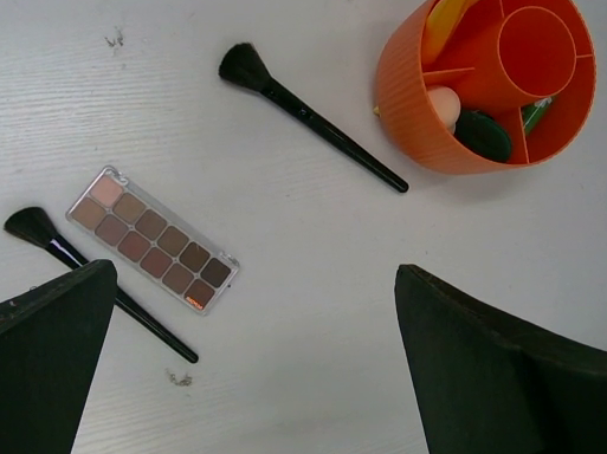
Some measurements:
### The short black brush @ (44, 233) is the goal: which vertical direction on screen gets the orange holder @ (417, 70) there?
down

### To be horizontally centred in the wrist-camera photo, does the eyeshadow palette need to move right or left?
right

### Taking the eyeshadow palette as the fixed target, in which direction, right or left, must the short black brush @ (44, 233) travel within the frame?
right

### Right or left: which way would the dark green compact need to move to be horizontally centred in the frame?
left

